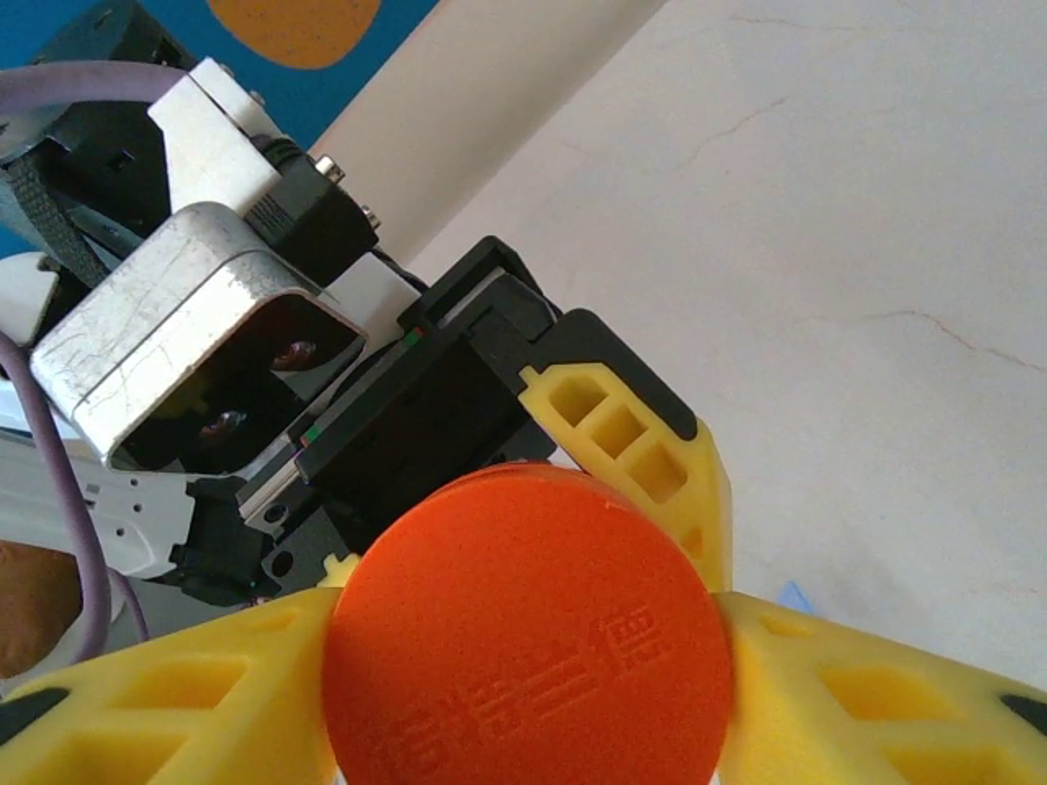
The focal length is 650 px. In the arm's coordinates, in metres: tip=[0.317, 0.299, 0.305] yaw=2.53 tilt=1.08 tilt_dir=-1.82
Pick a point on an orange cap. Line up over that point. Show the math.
Orange cap: pixel (525, 633)
Where the gripper would land: (529, 622)
Gap right in the image ≈ 0.011 m
Gap up in the image ≈ -0.005 m
Image right, in the arm's axes = (cos(yaw), sin(yaw)) = (cos(2.53), sin(2.53)) = (-0.819, 0.574)
Image up, in the arm's axes = (-sin(yaw), cos(yaw)) = (-0.574, -0.819)
Move = gap right × image right + gap up × image up = 0.011 × (-0.819, 0.574) + (-0.005) × (-0.574, -0.819) = (-0.006, 0.010) m
Goal = tip + move = (0.317, 0.299) + (-0.006, 0.010) = (0.311, 0.309) m
Length of the move = √((-0.006)² + 0.010²) = 0.012 m
Lined up before moving (within 0.02 m)? 0.012 < 0.02, so yes
